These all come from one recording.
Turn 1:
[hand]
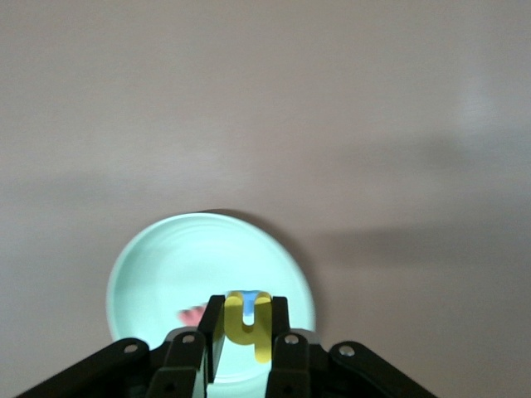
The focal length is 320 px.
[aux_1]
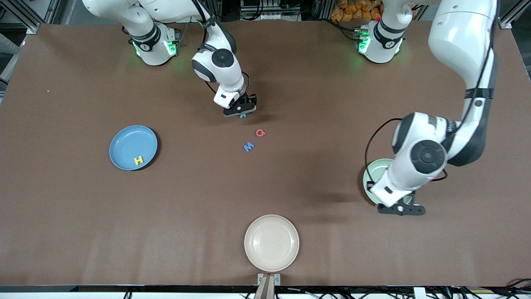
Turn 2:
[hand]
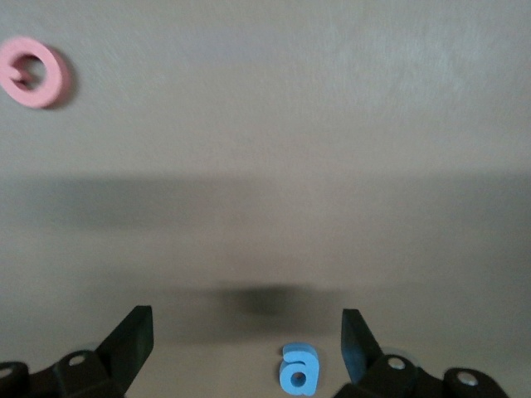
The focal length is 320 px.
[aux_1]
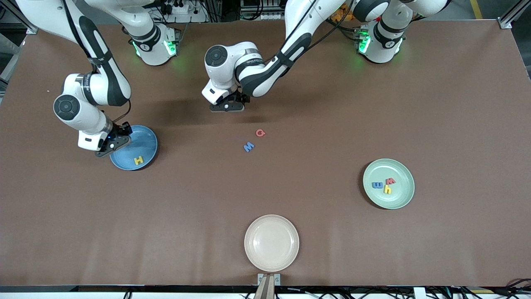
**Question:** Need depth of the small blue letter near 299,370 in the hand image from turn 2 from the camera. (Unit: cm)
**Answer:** 19.7cm

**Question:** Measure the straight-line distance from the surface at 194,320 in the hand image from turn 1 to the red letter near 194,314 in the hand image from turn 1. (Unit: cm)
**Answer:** 0.6cm

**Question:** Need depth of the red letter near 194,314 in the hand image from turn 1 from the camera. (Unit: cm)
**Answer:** 32.7cm

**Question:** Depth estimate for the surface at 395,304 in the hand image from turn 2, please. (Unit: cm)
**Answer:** 19.5cm

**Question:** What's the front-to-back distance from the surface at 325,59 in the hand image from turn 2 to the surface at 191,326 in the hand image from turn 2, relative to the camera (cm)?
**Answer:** 3.6cm

